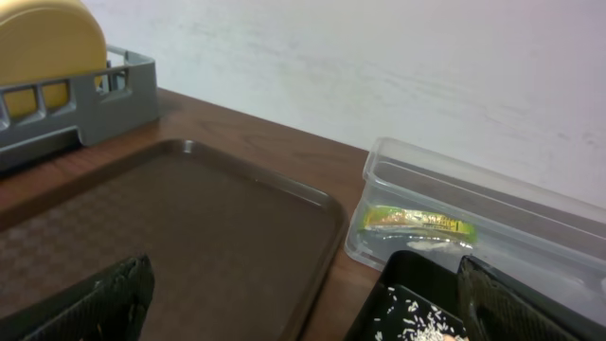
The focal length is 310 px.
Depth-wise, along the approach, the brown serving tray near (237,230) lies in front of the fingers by 21.7 centimetres.
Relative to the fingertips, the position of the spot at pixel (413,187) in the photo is higher.
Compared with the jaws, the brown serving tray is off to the left.
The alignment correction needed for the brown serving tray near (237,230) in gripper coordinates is 7.3 centimetres left and 13.8 centimetres down.
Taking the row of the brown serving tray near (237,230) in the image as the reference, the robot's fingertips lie below it.
